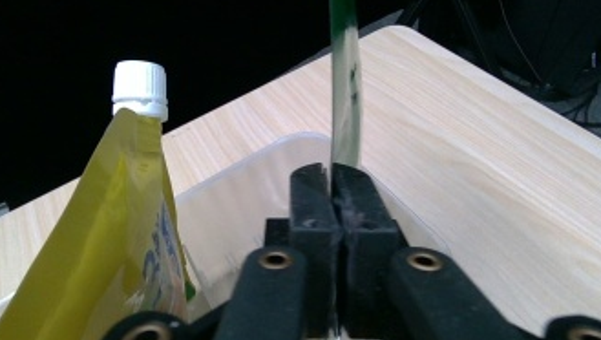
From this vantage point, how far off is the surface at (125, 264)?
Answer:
0.093 m
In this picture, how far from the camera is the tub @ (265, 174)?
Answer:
0.272 m
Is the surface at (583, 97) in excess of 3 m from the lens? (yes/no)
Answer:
no
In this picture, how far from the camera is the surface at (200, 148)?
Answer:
0.397 m
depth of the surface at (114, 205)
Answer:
0.091 m
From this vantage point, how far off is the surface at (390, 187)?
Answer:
0.342 m
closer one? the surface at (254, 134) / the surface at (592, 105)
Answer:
the surface at (254, 134)
